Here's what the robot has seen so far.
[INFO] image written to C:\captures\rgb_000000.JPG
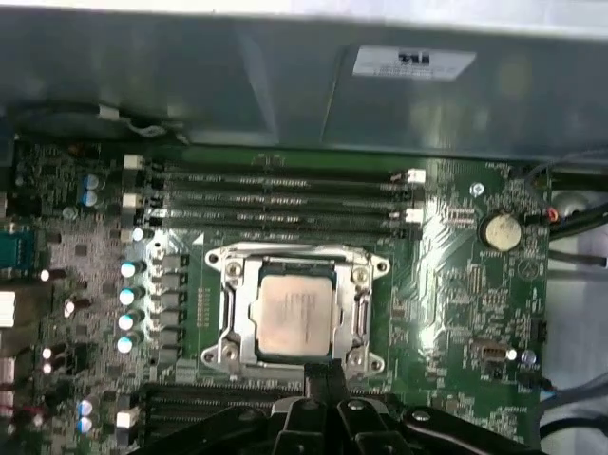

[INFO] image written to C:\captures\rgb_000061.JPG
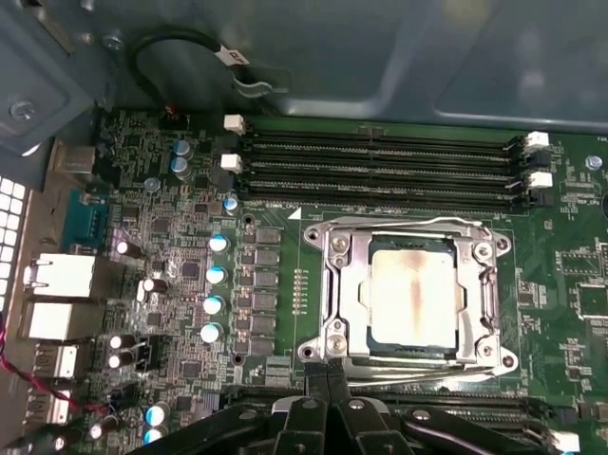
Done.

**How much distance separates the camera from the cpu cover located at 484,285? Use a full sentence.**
The cpu cover located at 484,285 appears at a camera distance of 17.7 cm.

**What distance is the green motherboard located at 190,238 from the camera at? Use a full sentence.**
The green motherboard located at 190,238 has a depth from the camera of 18.4 cm.

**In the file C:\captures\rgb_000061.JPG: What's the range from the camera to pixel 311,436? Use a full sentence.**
The depth of pixel 311,436 is 8.8 cm.

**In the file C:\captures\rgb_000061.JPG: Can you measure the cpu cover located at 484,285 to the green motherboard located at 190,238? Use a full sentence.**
The cpu cover located at 484,285 and the green motherboard located at 190,238 are 14.2 cm apart.

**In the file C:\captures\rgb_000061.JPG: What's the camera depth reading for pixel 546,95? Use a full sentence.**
Looking through the camera, pixel 546,95 is about 17.1 cm away.

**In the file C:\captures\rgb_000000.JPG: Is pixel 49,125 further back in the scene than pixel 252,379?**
No

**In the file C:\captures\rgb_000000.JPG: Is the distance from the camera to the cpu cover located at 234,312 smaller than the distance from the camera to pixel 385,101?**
No

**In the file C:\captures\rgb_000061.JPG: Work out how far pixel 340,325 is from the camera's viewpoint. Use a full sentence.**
The distance between the lens and pixel 340,325 is 17.3 cm.

